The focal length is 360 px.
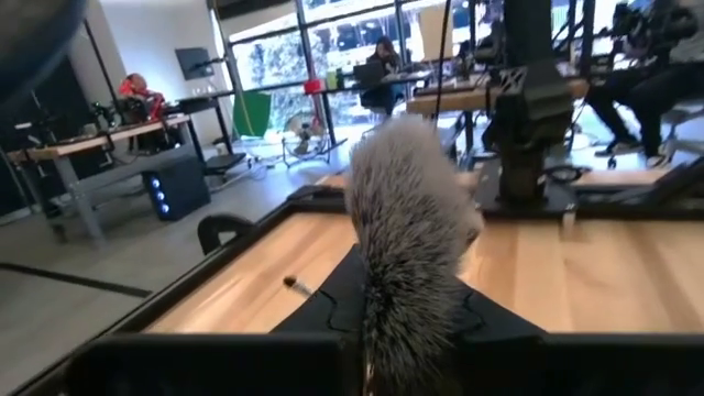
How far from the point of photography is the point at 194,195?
11.272 ft

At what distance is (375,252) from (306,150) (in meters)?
4.45

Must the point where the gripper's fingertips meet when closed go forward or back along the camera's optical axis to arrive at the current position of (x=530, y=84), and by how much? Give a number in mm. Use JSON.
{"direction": "forward", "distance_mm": 287}

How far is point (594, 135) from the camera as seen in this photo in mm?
2865

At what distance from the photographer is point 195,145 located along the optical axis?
12.822 feet

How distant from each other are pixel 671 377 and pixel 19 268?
383.9 centimetres

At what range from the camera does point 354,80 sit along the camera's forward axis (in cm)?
412.3

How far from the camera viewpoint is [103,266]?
2.58 m

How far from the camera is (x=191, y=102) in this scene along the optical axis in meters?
4.01

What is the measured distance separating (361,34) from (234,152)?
88.01 inches

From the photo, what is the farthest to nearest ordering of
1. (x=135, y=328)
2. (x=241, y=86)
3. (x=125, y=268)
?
1. (x=241, y=86)
2. (x=125, y=268)
3. (x=135, y=328)

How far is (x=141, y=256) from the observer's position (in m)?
2.65

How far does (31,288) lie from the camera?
2428 millimetres

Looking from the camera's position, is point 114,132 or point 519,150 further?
point 114,132

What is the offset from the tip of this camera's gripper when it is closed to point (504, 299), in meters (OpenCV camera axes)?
(0.129, 0.072, 0.218)

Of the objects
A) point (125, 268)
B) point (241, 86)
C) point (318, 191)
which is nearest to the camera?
point (318, 191)

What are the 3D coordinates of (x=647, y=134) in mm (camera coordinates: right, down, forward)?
(1901, -433, 2285)

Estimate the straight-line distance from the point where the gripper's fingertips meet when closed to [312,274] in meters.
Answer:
0.33

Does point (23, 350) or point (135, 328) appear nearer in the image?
point (135, 328)

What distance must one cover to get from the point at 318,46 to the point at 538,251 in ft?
14.92

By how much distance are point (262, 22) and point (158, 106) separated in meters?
1.96

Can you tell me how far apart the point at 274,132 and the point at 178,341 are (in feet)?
16.50

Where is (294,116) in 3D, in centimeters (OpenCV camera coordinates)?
(-76.5, -108.8, 454.2)

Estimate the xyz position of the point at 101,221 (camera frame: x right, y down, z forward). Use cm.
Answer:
(-257.1, 20.6, 359.3)

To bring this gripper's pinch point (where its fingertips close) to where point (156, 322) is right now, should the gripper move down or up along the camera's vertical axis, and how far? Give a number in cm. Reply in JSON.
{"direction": "down", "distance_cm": 11.5}

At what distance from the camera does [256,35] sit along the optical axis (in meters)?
4.74

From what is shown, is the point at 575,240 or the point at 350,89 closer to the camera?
the point at 575,240
